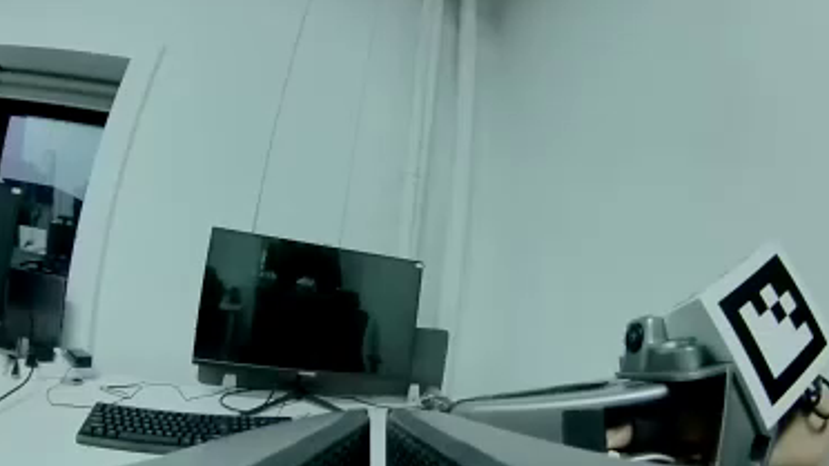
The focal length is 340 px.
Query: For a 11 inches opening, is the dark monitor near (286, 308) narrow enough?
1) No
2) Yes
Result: 1
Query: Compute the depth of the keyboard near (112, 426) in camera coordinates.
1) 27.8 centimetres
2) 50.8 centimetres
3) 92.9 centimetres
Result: 2
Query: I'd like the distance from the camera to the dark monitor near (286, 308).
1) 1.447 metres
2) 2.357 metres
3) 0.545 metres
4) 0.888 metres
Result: 4
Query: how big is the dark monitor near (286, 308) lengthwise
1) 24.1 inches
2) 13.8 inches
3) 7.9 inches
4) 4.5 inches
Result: 1
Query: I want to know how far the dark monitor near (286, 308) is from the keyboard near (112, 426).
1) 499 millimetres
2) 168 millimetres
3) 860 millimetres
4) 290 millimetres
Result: 1
